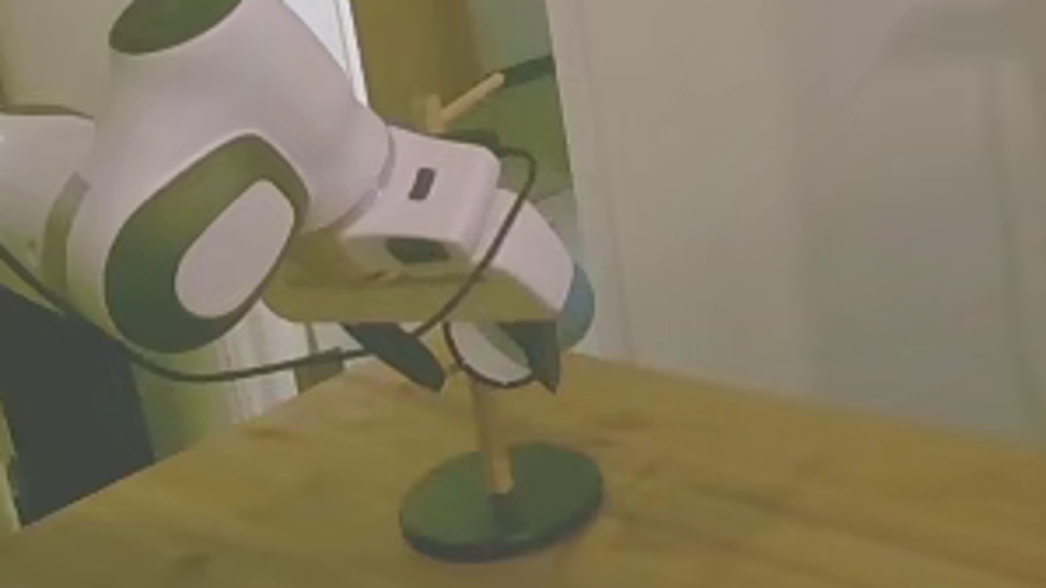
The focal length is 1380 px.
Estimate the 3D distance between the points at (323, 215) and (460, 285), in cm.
9.7
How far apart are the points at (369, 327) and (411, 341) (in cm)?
3.8
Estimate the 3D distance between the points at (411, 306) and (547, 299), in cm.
9.3
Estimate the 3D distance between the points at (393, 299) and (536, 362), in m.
0.097
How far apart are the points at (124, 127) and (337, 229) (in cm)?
12.4
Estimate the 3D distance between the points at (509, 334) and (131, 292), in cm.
25.1
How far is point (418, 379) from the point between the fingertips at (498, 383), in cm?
5.2
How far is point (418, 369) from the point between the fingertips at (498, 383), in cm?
5.2
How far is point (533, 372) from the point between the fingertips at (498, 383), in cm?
5.4
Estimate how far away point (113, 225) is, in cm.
61.1
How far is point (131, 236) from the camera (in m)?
0.610
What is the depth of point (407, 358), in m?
0.868
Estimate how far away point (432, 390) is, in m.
0.893
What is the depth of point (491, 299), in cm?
77.0
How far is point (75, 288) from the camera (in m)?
0.629
